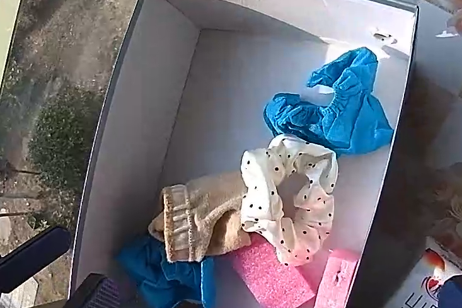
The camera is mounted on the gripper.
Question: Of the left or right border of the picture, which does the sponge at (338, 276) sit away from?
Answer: left

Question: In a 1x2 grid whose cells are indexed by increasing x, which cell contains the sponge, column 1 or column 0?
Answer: column 1

